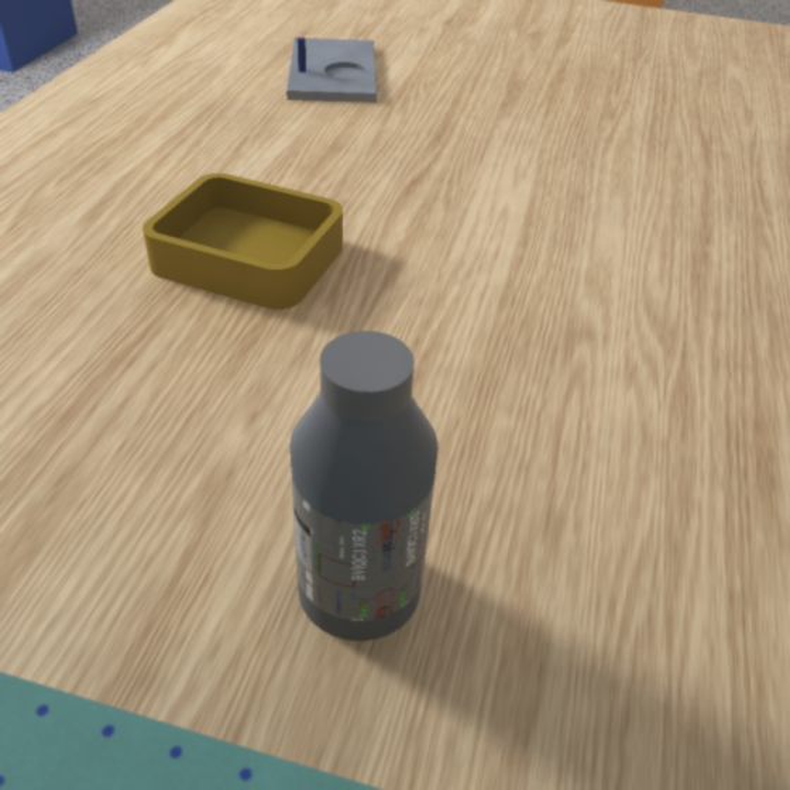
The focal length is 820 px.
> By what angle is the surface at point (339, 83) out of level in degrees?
6
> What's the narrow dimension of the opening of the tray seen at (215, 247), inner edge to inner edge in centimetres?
7.6
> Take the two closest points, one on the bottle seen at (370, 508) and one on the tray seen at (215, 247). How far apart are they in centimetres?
17.1
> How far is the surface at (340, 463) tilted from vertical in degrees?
27
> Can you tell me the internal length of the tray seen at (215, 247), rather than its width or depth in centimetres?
9.1
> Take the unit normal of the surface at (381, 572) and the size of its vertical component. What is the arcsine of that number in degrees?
0
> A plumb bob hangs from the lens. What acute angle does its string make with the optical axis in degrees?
47
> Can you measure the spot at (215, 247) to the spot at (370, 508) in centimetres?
29.8
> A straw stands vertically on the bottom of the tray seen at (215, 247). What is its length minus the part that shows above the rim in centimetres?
2.2
